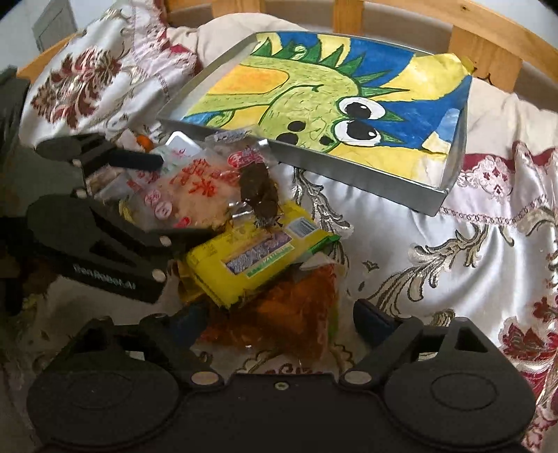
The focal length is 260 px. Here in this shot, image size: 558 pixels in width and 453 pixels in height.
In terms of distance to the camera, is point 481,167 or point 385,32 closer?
point 481,167

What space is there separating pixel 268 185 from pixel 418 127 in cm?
17.6

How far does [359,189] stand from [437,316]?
12.3cm

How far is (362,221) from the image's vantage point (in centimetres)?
20.2

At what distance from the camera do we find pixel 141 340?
7.4cm

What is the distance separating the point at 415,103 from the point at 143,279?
12.61 inches

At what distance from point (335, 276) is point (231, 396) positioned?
0.111 meters

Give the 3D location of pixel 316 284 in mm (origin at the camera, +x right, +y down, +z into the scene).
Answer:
(20, 26, 151)

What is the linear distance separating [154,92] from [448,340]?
420 millimetres

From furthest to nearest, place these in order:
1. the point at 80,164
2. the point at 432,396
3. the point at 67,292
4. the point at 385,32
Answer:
the point at 385,32 > the point at 67,292 > the point at 80,164 > the point at 432,396

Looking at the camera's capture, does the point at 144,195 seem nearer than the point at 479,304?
No

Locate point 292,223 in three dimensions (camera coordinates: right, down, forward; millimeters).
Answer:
(8, -12, 191)

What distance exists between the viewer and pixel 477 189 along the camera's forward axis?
7.59 inches

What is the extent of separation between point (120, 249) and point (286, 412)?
0.359 feet

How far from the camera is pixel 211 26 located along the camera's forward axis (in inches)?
13.67

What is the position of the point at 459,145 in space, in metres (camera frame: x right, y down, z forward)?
(0.159, -0.086, 0.182)

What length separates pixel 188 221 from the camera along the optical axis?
0.592ft

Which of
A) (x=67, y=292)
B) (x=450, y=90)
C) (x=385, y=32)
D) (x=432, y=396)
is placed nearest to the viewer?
(x=432, y=396)

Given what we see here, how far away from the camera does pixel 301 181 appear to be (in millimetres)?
230

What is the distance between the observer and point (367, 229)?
19.9 cm

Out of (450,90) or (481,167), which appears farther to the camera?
(450,90)

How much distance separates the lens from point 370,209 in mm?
205

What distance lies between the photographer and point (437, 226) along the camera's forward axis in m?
0.184
